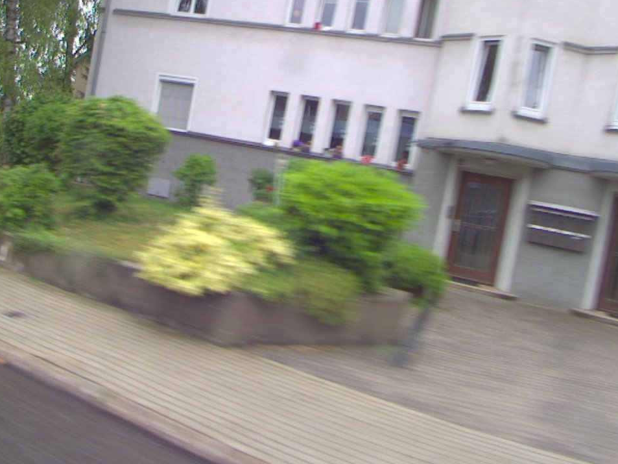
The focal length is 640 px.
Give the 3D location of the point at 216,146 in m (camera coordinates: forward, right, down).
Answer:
(16.47, -2.44, -2.15)

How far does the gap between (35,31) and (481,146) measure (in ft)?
39.2

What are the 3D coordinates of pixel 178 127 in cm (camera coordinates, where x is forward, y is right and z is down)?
(1687, -352, -271)

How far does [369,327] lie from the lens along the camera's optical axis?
273 inches

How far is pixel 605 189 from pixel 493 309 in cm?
339

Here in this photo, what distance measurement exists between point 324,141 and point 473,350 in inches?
349

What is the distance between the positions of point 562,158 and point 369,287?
24.1 ft

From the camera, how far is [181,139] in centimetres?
1673

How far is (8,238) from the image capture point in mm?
8440

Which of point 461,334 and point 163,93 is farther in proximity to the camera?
point 163,93

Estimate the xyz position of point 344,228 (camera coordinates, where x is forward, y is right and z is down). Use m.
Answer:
(6.79, 0.35, -0.04)

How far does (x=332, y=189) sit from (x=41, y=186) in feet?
14.6

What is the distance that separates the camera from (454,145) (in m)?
12.8

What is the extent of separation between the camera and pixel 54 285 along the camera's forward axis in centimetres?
758

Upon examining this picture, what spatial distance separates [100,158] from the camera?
922cm

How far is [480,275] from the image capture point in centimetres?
1391

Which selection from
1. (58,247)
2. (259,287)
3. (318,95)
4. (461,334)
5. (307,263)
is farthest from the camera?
(318,95)

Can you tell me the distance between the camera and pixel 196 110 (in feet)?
54.5

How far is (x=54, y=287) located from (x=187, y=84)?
10.2 metres

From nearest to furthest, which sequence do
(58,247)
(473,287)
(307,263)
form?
(307,263) → (58,247) → (473,287)

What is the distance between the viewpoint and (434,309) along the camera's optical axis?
10281mm

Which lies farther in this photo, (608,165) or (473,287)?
(473,287)

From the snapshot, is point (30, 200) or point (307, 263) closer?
point (307, 263)
